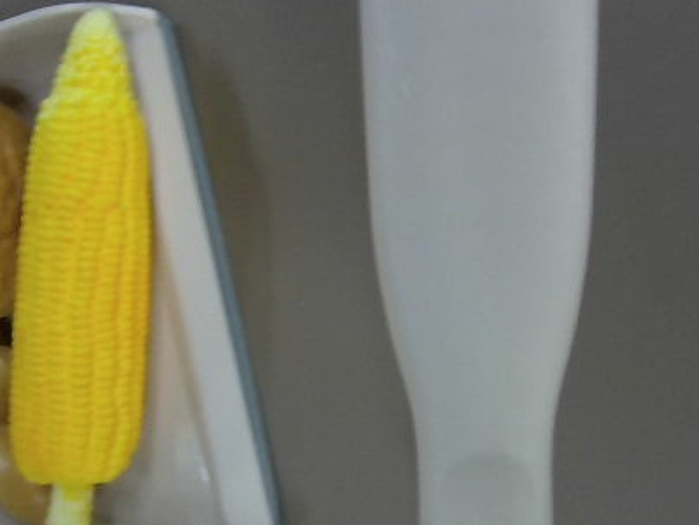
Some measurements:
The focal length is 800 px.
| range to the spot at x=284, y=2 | 12.2 inches. |
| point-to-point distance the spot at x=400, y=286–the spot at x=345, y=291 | 7.6 inches. |
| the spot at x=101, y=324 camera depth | 12.5 inches. |
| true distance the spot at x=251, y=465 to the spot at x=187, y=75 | 6.3 inches. |
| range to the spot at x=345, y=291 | 12.4 inches. |
